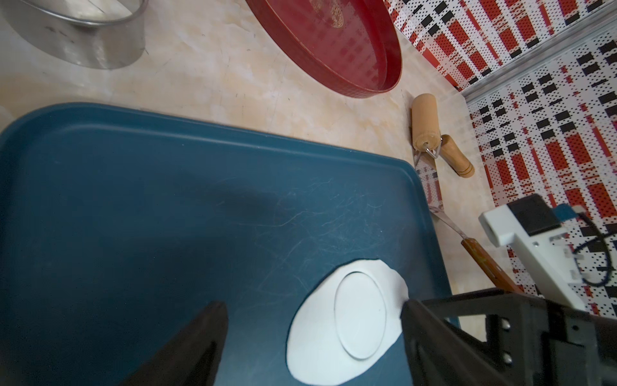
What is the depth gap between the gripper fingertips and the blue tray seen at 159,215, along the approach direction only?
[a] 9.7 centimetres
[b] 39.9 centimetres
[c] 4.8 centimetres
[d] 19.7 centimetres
c

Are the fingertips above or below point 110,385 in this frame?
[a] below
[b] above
b

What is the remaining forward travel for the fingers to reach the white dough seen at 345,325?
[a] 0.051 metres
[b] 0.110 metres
a

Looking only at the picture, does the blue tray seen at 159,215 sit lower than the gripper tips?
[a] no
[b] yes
a

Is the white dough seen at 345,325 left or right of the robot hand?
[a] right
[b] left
a

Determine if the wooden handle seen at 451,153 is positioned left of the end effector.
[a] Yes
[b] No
b

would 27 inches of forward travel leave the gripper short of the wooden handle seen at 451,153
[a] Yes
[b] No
b

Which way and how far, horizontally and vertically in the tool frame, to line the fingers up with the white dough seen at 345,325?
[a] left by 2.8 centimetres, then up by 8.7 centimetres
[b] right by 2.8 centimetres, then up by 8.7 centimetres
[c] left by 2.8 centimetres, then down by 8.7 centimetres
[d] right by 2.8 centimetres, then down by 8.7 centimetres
d

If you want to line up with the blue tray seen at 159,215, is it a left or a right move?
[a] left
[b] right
a

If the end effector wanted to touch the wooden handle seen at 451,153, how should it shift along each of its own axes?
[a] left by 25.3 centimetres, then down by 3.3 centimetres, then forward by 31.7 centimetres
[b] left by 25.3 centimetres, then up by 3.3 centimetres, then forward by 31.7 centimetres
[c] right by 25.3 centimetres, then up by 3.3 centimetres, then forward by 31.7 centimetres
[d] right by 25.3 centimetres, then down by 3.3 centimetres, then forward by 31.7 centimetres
d

